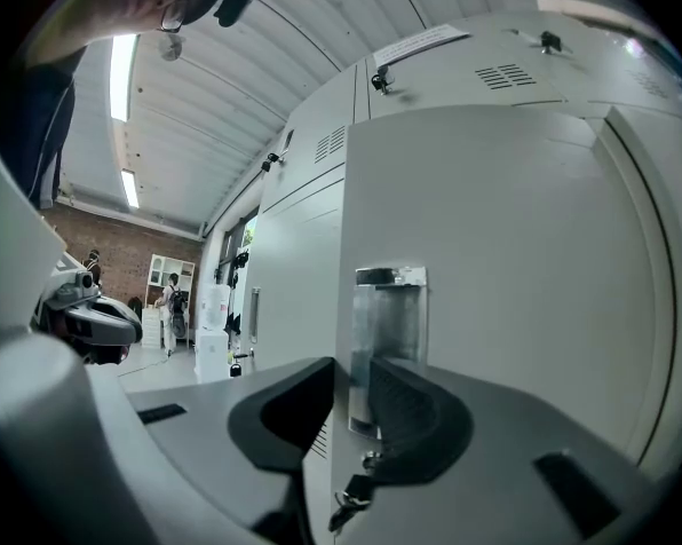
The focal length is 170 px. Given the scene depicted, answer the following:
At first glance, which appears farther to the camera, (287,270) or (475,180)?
(287,270)

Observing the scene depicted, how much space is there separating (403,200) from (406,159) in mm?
39

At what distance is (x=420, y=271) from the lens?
0.342 ft

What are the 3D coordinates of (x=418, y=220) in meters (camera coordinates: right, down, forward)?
(0.053, -0.036, 0.111)

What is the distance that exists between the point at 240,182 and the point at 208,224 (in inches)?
80.76

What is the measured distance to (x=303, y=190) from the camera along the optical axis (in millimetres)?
279

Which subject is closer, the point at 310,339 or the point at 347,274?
the point at 347,274

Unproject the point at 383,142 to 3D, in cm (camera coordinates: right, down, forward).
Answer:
(3.6, -11.4, 12.7)

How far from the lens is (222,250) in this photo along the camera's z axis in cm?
323.8

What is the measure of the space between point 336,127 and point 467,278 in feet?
1.080

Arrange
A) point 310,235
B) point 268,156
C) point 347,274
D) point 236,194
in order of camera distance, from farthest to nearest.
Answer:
point 236,194 > point 268,156 > point 310,235 > point 347,274

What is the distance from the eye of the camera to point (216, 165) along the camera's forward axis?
183.4cm

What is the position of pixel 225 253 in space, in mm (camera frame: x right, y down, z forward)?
(-2328, -379, 3154)

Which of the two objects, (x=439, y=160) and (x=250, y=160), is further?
(x=250, y=160)

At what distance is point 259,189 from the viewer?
2.004 metres

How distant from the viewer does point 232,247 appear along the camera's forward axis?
2876 millimetres

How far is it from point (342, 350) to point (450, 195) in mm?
134

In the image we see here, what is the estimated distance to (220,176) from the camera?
206.6 cm

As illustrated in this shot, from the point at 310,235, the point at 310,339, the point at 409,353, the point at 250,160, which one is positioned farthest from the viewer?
the point at 250,160

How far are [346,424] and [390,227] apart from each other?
147mm

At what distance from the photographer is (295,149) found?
347 millimetres

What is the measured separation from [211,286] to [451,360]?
194.1 cm

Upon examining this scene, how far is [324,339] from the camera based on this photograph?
0.631 ft
